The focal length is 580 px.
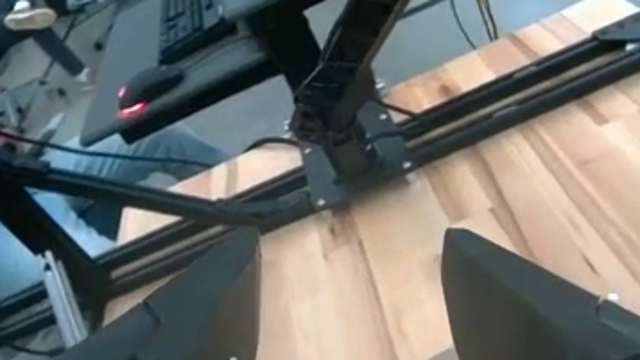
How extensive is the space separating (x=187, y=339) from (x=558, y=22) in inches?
31.99

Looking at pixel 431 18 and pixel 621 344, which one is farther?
pixel 431 18

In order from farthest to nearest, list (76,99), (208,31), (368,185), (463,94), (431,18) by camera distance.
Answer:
(76,99), (431,18), (208,31), (463,94), (368,185)

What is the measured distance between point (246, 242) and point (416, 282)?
49.1 centimetres

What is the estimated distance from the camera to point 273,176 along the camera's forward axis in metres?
0.75

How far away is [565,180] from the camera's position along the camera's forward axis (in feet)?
1.92

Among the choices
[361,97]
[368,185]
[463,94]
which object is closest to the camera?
[361,97]

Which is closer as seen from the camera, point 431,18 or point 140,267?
point 140,267

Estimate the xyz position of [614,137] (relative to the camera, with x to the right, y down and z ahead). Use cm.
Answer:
(29.9, -4.4, 59.7)

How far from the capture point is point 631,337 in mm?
68

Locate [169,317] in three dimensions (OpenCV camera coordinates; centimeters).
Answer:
(-1.8, 1.6, 6.9)

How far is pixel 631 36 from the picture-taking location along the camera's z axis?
2.169 ft

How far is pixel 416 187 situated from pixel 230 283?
59.4 cm

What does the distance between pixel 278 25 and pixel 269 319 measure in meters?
0.48

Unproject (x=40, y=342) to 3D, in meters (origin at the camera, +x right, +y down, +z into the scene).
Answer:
(-0.360, 0.209, 0.742)

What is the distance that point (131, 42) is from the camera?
1170 millimetres

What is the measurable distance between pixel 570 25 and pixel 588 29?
1.14 inches

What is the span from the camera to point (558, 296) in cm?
7.9

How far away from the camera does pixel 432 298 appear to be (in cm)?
54.7

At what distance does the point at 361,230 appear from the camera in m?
0.65

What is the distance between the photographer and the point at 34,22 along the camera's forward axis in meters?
3.31

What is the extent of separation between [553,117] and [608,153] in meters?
0.08

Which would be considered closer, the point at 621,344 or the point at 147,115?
the point at 621,344
